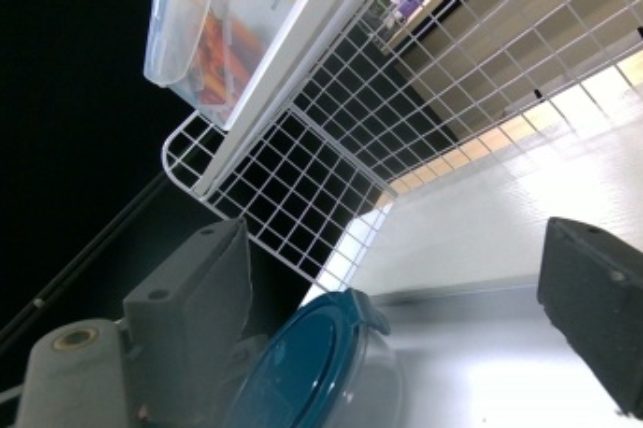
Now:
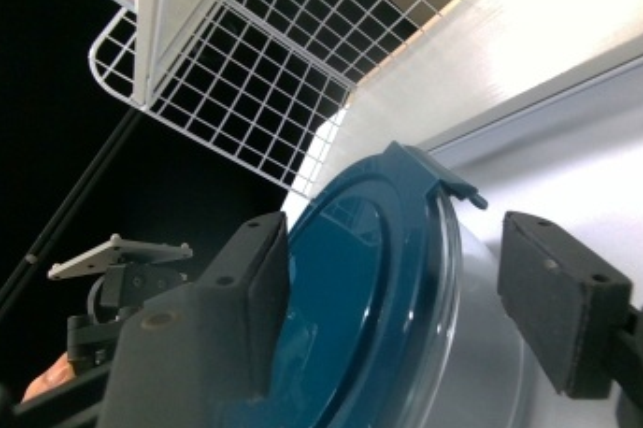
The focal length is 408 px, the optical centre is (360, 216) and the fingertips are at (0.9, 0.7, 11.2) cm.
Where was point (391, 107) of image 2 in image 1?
[437, 230]
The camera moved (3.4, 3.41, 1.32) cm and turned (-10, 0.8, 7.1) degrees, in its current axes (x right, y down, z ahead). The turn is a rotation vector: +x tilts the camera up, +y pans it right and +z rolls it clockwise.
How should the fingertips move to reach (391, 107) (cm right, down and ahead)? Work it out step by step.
Match in image 1: (437, 230)
Lens distortion: small
Without the rotation = (437, 230) rotated by (10, -0.8, -7.1) degrees = (429, 149)
Parallax in y = 149 − 107 = 42 px
Pixels from centre = 149 − 216 = -67 px
Depth = (focal length × move down − pixels from centre × move ahead) ÷ parallax = (408 × 3.41 − (-67) × 1.32) ÷ 42 = (1391.28 − (-88.44)) ÷ 42 = 1479.72 ÷ 42 = 35.2 cm
Right of the camera = (x − centre x) × depth ÷ focal length = (391 − 360) × 35.2 ÷ 408 = 2.7 cm
Down from the camera = (y − centre y) × depth ÷ focal length = (107 − 216) × 35.2 ÷ 408 = -9.4 cm
From the fingertips = (right, down, depth) − fingertips = (2.7, -9.4, 35.2) − (0.9, 0.7, 11.2) = (1.8, -10.1, 24.0) cm
Between the fingers? no
